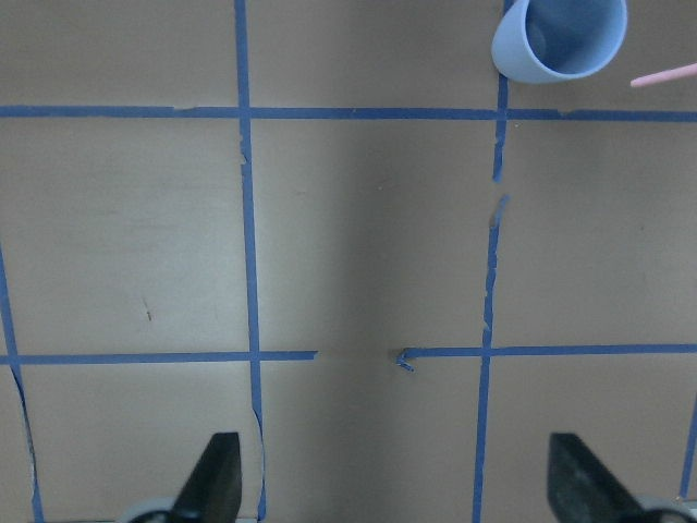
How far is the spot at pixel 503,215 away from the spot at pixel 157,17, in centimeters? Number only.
36.8

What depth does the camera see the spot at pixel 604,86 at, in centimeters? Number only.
47.9

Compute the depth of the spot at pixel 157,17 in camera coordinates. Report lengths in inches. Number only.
17.5

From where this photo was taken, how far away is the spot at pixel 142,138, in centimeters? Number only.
46.7

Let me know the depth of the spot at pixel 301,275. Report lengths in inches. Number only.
19.8

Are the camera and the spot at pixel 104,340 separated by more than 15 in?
yes

